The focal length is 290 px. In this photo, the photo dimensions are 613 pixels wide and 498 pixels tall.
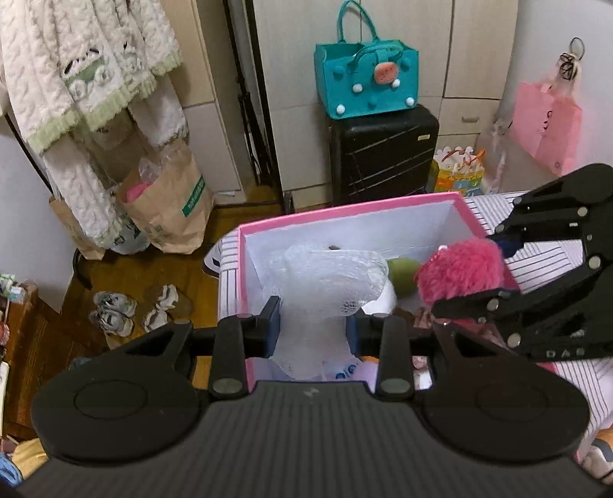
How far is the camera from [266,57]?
2.485ft

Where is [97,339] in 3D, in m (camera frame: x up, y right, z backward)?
(-0.417, -0.852, -0.861)

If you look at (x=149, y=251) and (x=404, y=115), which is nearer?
(x=404, y=115)

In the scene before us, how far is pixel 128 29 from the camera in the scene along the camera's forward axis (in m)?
0.513

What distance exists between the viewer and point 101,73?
1.481 ft

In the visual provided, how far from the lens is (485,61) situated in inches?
32.36

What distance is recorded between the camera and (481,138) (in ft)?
3.598

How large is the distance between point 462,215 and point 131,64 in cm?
83.2

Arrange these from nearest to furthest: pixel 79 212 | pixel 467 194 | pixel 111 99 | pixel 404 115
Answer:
1. pixel 111 99
2. pixel 79 212
3. pixel 404 115
4. pixel 467 194

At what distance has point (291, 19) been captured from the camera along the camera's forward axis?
67.3 cm

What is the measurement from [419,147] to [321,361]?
879mm

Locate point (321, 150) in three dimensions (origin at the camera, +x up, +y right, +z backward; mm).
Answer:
(334, 47, -1074)

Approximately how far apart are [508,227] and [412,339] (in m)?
0.116

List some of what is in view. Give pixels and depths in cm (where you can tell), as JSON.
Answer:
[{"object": "white mesh puff", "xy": [329, 283]}, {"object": "pink box", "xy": [346, 214], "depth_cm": 24.0}]

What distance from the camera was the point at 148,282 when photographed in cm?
109.3

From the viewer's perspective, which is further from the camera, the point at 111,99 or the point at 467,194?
the point at 467,194

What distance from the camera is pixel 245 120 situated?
1.164 metres

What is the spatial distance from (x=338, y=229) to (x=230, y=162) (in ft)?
3.373
